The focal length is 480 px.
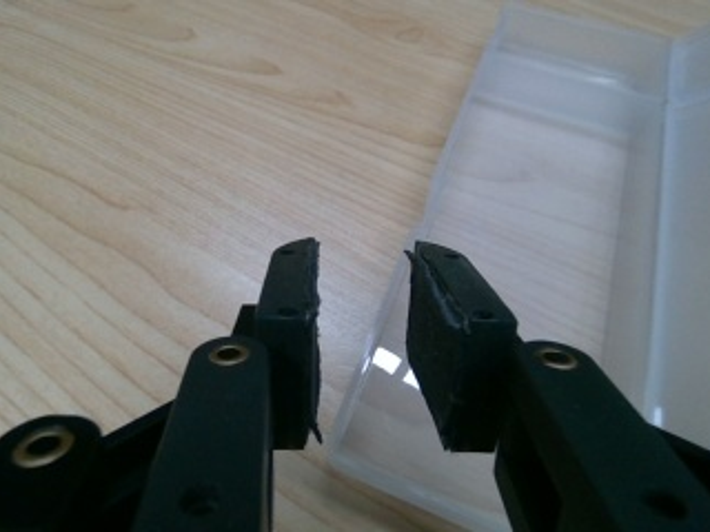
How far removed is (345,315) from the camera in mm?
156

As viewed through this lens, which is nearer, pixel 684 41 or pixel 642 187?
pixel 642 187

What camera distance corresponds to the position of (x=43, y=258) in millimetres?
159

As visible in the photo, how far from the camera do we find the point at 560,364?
0.237 feet

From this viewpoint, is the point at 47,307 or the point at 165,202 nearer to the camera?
the point at 47,307

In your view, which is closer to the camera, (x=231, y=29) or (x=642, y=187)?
(x=642, y=187)

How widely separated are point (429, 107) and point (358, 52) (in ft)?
0.154

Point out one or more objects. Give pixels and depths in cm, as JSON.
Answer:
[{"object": "box", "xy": [564, 220], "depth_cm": 18.1}]

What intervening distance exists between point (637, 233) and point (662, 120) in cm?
5.3

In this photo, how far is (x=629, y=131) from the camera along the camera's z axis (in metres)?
0.206

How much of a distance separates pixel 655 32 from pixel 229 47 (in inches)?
8.23

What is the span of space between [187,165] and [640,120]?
0.608 ft

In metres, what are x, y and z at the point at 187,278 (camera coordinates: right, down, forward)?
(-0.056, 0.004, 0.158)

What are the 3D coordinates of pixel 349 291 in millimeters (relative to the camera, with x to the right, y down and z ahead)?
(-2, 8, 160)

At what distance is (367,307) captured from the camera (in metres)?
0.158

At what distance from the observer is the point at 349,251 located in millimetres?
168

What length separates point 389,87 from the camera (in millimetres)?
213

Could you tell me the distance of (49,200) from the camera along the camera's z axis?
17.1 cm
